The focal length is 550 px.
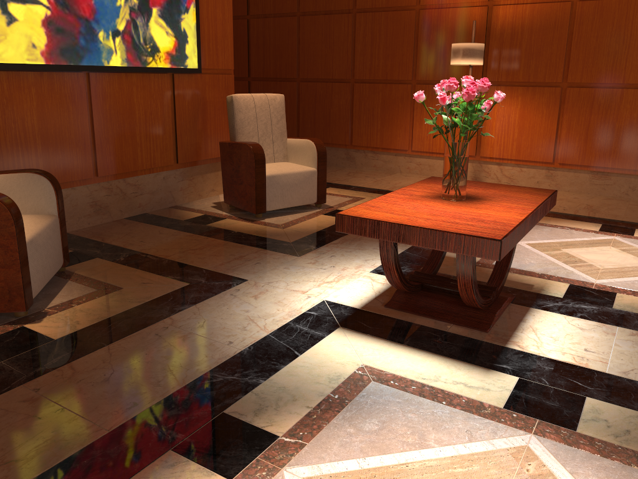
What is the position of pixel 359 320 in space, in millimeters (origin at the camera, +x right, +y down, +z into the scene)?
(193, 489, 2612)

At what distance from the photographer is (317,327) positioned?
2534mm

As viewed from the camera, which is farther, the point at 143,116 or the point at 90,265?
the point at 143,116

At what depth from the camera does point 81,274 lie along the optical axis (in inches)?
125

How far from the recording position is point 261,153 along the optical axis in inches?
171

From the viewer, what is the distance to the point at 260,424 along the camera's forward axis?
1.83 metres

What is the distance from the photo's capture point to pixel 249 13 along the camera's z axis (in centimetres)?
734

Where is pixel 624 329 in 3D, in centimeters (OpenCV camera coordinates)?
(142, 52, 257)

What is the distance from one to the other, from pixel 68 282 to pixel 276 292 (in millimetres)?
1161

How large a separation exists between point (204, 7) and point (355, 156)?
9.29 feet

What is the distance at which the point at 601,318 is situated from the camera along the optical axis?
2.68 meters

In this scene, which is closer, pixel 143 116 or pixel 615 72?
pixel 143 116

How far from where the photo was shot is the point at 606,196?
5509 mm

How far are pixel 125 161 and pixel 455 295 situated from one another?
9.14ft

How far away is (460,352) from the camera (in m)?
2.33

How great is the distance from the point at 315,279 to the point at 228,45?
112 inches

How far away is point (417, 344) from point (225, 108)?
3449 millimetres

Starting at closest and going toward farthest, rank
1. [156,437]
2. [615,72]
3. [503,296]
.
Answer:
[156,437]
[503,296]
[615,72]

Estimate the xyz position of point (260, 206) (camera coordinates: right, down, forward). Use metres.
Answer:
(-0.47, -0.09, 4.41)

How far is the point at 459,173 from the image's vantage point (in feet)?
8.74

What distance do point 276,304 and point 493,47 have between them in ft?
13.9

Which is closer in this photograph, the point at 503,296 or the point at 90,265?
the point at 503,296

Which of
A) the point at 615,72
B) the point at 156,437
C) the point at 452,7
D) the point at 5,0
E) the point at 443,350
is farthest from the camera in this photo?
the point at 452,7
